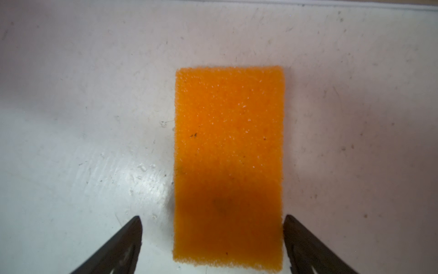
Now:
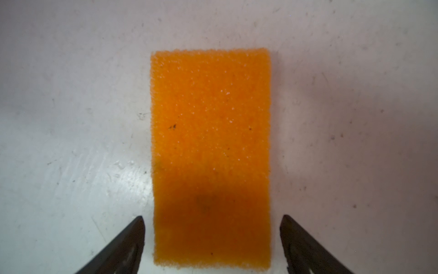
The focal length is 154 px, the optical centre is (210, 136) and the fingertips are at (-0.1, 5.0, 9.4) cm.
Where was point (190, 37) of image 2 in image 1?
[209, 54]
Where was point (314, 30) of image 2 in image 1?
[325, 47]
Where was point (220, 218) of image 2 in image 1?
[235, 220]
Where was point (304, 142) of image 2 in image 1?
[315, 152]
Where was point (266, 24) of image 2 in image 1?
[279, 42]
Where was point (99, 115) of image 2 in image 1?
[125, 122]
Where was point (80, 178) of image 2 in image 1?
[107, 178]
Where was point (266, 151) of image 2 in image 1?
[279, 160]
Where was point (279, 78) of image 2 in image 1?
[291, 91]
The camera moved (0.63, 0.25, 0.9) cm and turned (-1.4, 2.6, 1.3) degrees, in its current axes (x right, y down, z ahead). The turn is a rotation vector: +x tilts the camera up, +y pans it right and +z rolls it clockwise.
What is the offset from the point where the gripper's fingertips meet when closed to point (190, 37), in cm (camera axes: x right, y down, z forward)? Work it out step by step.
Match in image 1: (209, 54)
Lens distortion: small
Without the rotation = (209, 54) rotated by (1.4, -2.6, -1.3) degrees = (200, 49)
Parallax in y = 49 − 37 = 12 px
Pixels from centre = 49 − 136 = -87 px
Depth = (focal length × move down − pixels from centre × move ahead) / parallax = (154 × 0.25 − (-87) × 0.9) / 12 = (38.5 − (-78.3)) / 12 = 116.8 / 12 = 9.7 cm
Right of the camera ≈ -1.3 cm
Down from the camera ≈ -5.9 cm
From the fingertips = (right, down, depth) − fingertips = (-1.3, -5.9, 9.7) − (-0.1, 5.0, 9.4) = (-1.2, -10.9, 0.3) cm
If I closed now, would that point be between the fingertips? no
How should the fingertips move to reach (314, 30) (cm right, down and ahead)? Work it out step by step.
Match in image 1: (325, 47)
Lens distortion: small
Without the rotation = (325, 47) rotated by (1.4, -2.6, -1.3) degrees = (314, 42)
Parallax in y = 42 − 30 = 12 px
Pixels from centre = 42 − 136 = -94 px
Depth = (focal length × move down − pixels from centre × move ahead) / parallax = (154 × 0.25 − (-94) × 0.9) / 12 = (38.5 − (-84.6)) / 12 = 123.1 / 12 = 10.3 cm
Right of the camera ≈ 7.0 cm
Down from the camera ≈ -6.7 cm
From the fingertips = (right, down, depth) − fingertips = (7.0, -6.7, 10.3) − (-0.1, 5.0, 9.4) = (7.1, -11.7, 0.9) cm
If I closed now, would that point be between the fingertips? no
